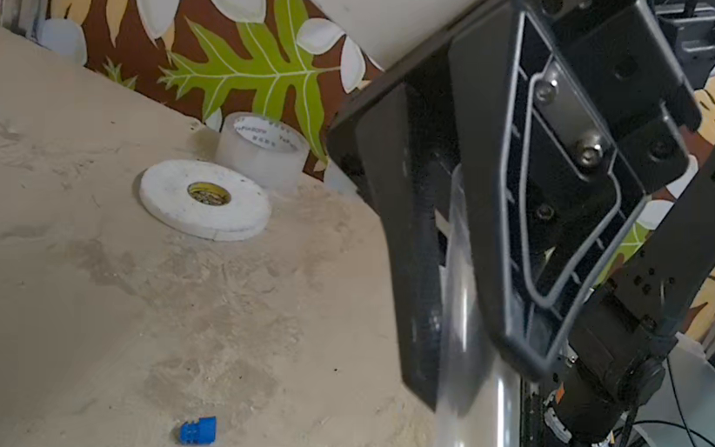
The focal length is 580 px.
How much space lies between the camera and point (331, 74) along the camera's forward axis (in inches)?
31.51

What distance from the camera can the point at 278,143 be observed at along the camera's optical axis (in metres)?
0.752

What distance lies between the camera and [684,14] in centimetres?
23.6

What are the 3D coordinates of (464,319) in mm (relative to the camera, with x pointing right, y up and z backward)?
(21, -18, -114)

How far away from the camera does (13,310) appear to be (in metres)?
0.487

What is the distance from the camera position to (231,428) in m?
0.457

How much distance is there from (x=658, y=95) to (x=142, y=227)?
0.530m

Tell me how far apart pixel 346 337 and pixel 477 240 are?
46.8 centimetres

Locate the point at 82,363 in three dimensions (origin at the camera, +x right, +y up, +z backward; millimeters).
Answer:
(-176, -89, -466)

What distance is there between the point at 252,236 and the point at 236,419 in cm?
22.3

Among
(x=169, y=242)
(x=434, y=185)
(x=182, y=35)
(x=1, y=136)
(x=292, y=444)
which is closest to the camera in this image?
(x=434, y=185)

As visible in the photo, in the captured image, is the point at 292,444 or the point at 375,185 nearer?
the point at 375,185

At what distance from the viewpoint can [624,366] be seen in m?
0.463

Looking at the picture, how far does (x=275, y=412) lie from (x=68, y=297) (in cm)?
17.3

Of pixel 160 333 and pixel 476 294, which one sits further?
pixel 160 333

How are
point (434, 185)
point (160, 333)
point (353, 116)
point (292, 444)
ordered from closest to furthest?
point (434, 185)
point (353, 116)
point (292, 444)
point (160, 333)

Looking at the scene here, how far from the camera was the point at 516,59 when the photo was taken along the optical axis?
0.424ft

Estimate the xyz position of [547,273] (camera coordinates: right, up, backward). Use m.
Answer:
(0.042, -0.011, -0.125)

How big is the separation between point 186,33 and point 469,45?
766mm

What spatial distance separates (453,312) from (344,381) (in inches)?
16.65

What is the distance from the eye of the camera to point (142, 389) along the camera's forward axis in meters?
0.462

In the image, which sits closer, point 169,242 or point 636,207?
point 636,207

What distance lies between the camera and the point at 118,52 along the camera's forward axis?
34.83 inches
